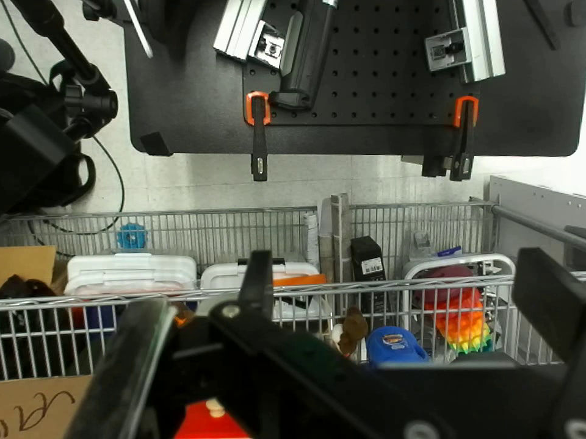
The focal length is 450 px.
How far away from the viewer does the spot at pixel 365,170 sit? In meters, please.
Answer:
Approximately 1.364 m.
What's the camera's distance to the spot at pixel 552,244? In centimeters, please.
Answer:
Approximately 101.2 cm.
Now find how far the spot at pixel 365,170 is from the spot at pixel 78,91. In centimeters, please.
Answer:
Approximately 97.5 cm.
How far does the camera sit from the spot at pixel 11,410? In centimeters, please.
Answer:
Approximately 59.8 cm.
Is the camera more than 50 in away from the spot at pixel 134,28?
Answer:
No.
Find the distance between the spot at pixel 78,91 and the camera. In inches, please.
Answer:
Approximately 19.8 in.
